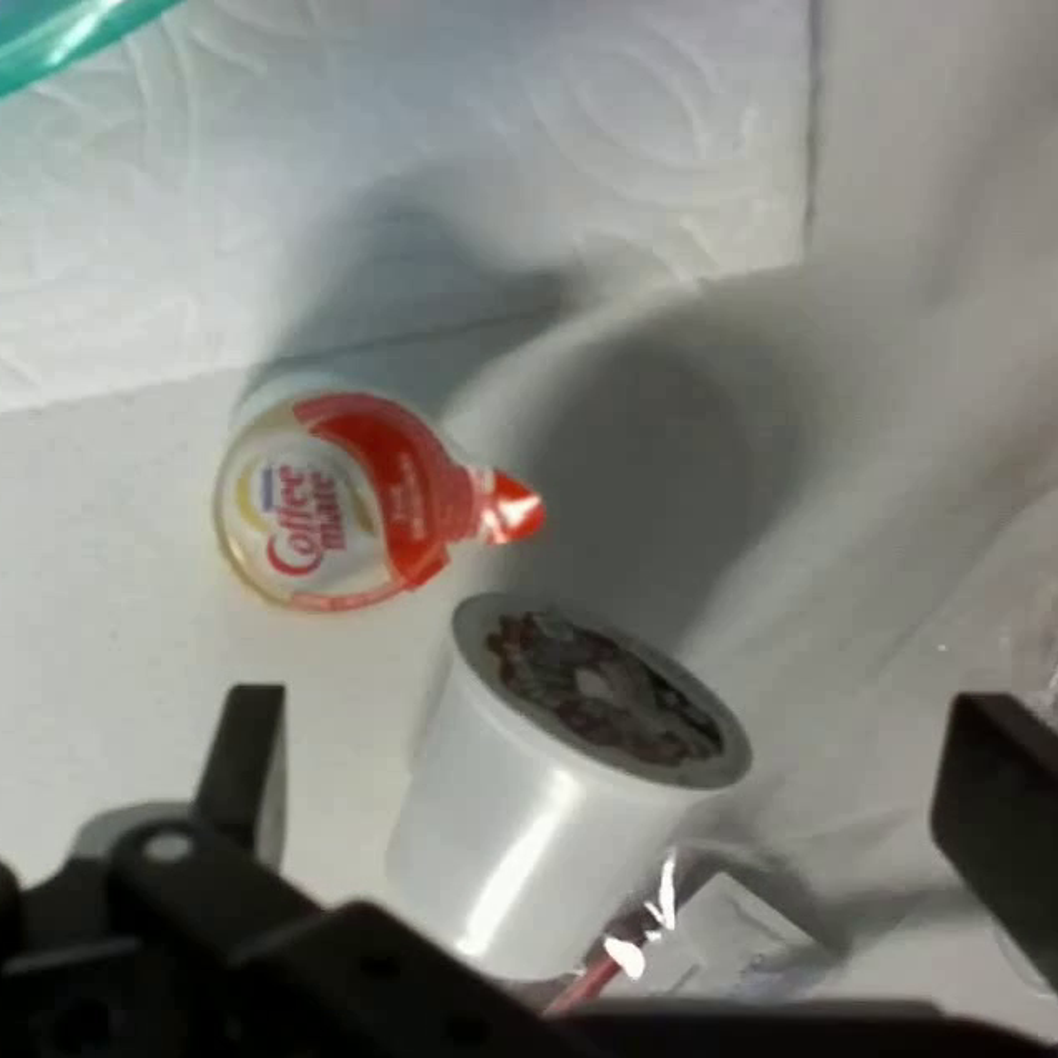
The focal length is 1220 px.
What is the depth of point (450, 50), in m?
0.174
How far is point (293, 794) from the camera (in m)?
0.212
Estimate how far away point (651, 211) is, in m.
0.186
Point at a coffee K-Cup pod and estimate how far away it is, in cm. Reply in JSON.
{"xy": [558, 784], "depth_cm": 16.8}
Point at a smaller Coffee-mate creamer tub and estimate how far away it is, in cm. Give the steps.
Location: (349, 500)
Opposite edges: (225, 554), (448, 446)
Span in the image = √((448 - 225)² + (554 - 446)²) = 248 px
Actual span ≈ 3.4 cm
Depth = focal length × actual span / span in the image = 1220 × 3.4 / 248 = 16.7 cm
